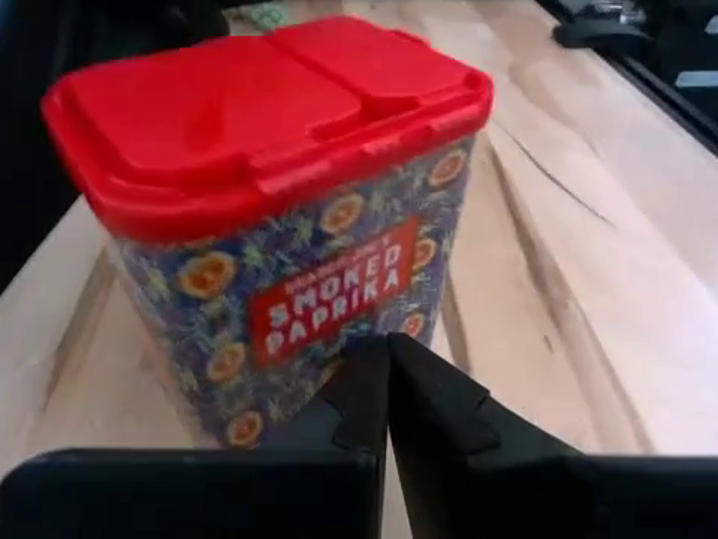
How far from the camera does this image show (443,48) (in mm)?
362

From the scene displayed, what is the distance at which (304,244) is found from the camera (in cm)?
7.6

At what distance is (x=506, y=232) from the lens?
0.20m

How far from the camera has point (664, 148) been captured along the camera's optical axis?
0.26m

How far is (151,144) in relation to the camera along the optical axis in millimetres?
66

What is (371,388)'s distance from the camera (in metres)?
0.08

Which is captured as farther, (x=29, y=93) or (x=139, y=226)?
(x=29, y=93)

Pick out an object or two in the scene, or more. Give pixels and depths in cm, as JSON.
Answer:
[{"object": "red-lidded rectangular paprika jar", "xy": [278, 225], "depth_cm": 7.1}]

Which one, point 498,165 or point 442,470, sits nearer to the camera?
point 442,470

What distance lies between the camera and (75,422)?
0.12m

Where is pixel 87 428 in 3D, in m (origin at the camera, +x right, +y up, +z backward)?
(-0.072, -0.042, -0.122)

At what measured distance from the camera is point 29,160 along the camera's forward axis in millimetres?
88

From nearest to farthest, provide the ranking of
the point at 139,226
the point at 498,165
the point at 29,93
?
the point at 139,226 → the point at 29,93 → the point at 498,165

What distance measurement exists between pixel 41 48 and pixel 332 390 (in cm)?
8.0

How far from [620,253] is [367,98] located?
5.86 inches

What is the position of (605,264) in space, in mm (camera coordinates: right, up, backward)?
(90, 2, -184)

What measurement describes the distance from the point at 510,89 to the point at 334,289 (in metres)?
0.27

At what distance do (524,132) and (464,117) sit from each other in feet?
0.66
